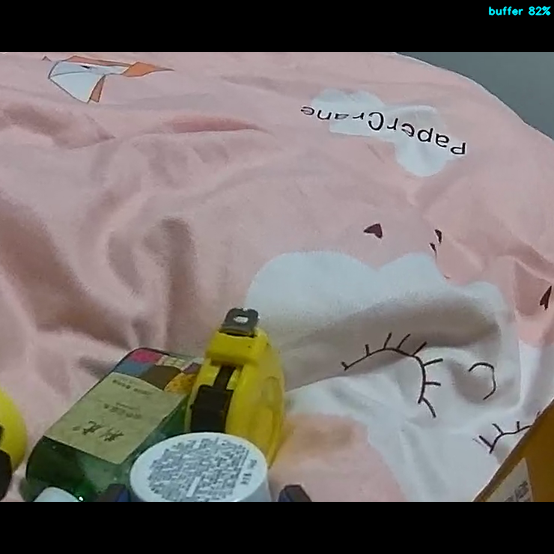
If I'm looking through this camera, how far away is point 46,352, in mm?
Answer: 214 mm
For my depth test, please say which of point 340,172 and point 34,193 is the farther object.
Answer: Point 340,172
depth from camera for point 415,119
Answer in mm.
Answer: 561 mm
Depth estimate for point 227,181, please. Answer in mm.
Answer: 296 mm
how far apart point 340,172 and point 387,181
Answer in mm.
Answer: 151 mm
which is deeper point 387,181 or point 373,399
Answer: Point 387,181
